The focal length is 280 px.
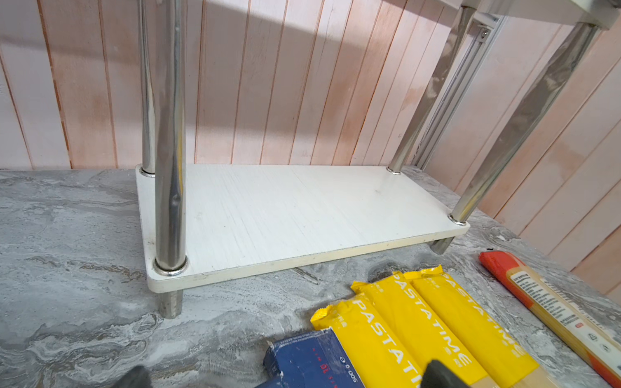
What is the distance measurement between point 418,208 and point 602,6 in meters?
0.274

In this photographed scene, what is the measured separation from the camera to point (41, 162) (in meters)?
0.399

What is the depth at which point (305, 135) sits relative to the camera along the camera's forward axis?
639 millimetres

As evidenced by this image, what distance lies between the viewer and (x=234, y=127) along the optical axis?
541 mm

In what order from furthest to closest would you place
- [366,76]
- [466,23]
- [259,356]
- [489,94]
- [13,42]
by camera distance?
1. [489,94]
2. [366,76]
3. [466,23]
4. [13,42]
5. [259,356]

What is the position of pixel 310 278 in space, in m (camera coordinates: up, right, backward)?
(-0.107, -0.001, -0.361)

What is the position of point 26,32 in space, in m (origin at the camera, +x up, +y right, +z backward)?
(0.192, -0.360, -0.336)

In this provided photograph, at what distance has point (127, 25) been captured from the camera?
388 millimetres

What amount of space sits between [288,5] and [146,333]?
1.650 ft

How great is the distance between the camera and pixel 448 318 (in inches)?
13.85

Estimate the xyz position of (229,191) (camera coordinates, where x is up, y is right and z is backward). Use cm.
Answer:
(0.2, -10.7, -35.2)

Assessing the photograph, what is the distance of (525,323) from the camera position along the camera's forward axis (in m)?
0.428

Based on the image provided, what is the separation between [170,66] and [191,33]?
33.4 centimetres

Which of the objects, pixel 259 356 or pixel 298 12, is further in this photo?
pixel 298 12

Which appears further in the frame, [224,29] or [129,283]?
[224,29]

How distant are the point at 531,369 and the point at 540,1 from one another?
363mm

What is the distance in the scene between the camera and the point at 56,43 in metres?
0.355

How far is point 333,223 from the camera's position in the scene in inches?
14.20

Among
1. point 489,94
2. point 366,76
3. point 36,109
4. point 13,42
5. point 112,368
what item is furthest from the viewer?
point 489,94

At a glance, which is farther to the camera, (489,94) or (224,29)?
(489,94)

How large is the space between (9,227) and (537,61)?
0.967 meters

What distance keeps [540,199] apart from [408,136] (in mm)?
376

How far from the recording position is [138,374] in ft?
0.255
